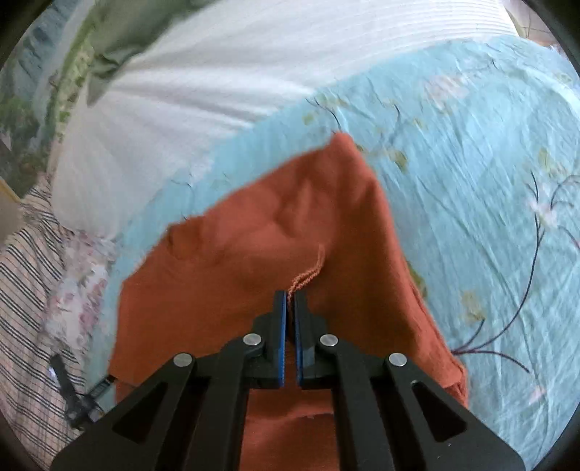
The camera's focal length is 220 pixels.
- how far away is pixel (418, 323) from the camera in this shot
Give it in mm. Number only.
= 90
- Depth estimate for pixel (116, 167), please. Give it in mm. Number only.
= 374
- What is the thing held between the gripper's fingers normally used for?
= Wearing as clothing
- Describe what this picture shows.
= A black two-fingered gripper pinches a fold of a rust-coloured garment lying on a pale blue floral fabric, with white and patterned fabrics around it.
- Compute the depth of the sweater at pixel (272, 235) in camera coordinates. Give it in mm. Number only.
= 191
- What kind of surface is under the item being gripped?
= A light blue floral-patterned cloth
